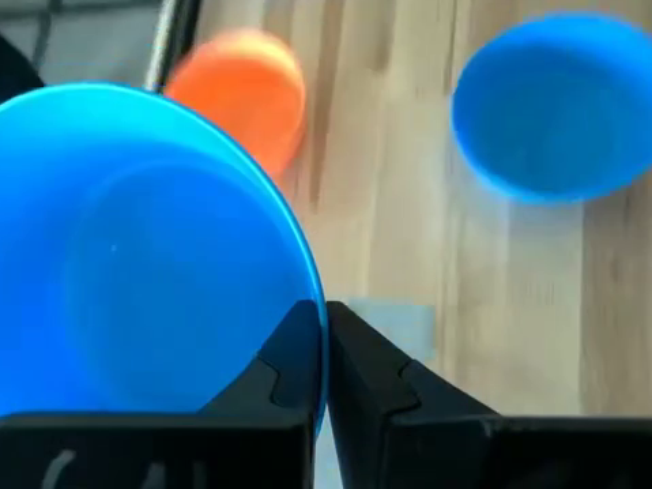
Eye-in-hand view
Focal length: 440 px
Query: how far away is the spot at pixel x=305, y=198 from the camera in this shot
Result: The spot at pixel x=305, y=198 sits about 13.8 inches away.
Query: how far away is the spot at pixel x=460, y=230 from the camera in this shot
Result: The spot at pixel x=460, y=230 sits about 12.4 inches away.
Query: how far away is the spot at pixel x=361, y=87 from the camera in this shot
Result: The spot at pixel x=361, y=87 sits about 14.1 inches away.
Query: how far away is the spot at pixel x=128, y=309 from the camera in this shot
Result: The spot at pixel x=128, y=309 sits about 5.8 inches away.
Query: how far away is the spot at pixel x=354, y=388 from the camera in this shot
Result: The spot at pixel x=354, y=388 sits about 2.9 inches away.
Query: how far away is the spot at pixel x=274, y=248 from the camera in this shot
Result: The spot at pixel x=274, y=248 sits about 5.4 inches away.
